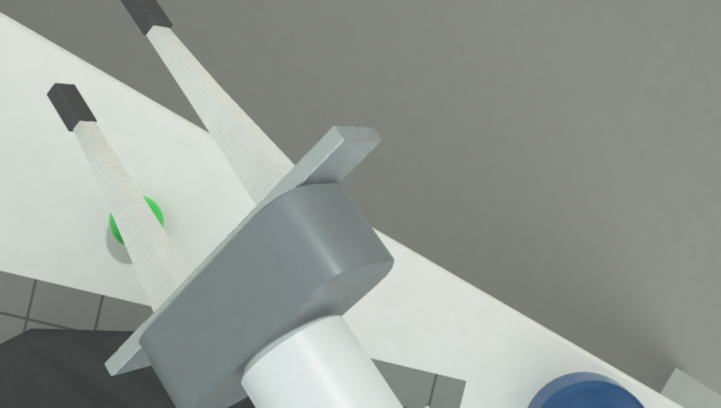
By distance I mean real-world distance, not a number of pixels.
distance from the spot at <298, 173> to the spot at <123, 49>?
Answer: ~117.5 cm
Please determine how far apart the spot at <290, 149> and the spot at <180, 290> are.
Answer: ~108.6 cm
how far is the spot at <97, 327> from the spot at <40, 332> in real life
Answer: ~4.1 cm
What's the depth to the spot at <298, 173>?
Answer: ~27.9 cm
Depth of the spot at <40, 332> from the viewer?
Answer: ~66.1 cm
